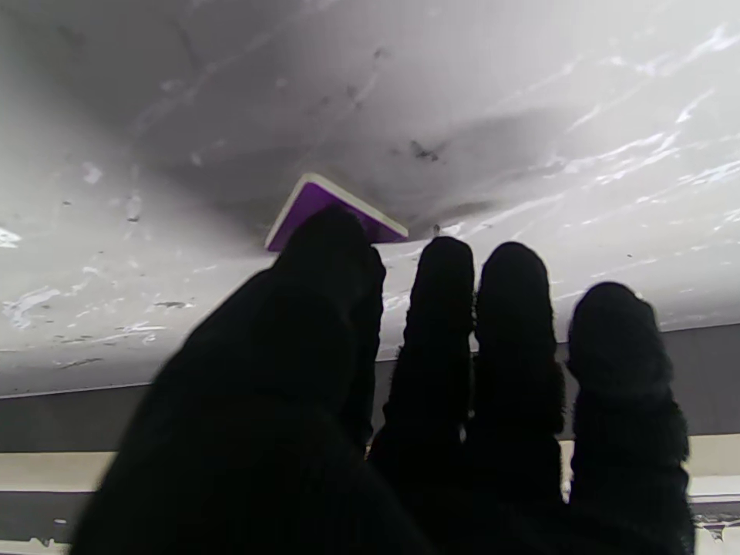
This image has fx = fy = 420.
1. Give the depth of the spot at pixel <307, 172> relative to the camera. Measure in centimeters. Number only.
10.3
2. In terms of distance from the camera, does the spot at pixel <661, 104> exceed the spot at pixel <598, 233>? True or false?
false
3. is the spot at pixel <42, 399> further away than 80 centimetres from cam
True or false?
false
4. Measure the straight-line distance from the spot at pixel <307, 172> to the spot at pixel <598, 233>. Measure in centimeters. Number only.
11.0
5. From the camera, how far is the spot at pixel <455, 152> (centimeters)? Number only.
10.0
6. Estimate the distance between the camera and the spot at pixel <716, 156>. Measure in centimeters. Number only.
10.9
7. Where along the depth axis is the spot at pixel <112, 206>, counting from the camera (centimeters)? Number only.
11.2
